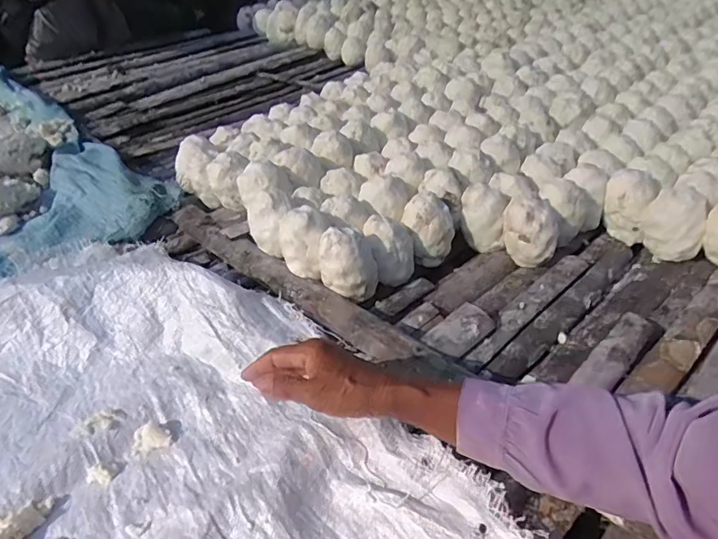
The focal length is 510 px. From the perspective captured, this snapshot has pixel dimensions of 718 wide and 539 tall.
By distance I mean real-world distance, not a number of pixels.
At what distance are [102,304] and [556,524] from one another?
605 millimetres

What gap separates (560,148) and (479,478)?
2.043 feet

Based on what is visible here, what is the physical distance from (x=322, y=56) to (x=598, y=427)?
4.641ft

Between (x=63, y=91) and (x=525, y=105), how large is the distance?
3.831ft

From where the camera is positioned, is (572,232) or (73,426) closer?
(73,426)

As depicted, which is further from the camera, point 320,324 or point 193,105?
point 193,105

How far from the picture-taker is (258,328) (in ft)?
2.146

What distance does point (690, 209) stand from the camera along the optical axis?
75.4cm

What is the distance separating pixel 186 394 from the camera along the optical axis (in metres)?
0.630

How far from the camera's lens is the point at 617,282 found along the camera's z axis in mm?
770

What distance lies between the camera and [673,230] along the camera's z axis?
2.525ft

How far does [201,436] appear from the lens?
0.595m

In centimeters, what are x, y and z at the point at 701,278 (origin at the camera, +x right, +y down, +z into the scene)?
(49.1, 1.3, 74.8)

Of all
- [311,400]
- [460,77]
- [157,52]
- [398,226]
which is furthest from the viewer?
[157,52]

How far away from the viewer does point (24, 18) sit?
138.9 cm

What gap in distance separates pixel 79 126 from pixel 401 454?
103.0cm

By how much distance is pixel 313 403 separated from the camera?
0.459 meters

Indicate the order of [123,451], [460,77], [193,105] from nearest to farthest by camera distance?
[123,451], [460,77], [193,105]

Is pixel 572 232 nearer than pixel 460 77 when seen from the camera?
Yes

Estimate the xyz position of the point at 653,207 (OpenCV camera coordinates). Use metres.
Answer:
(0.444, -0.094, 0.785)

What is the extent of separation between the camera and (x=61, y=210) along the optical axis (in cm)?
90.7

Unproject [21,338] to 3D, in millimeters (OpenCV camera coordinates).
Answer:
(-451, 93, 676)

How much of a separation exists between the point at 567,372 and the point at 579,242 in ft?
0.988
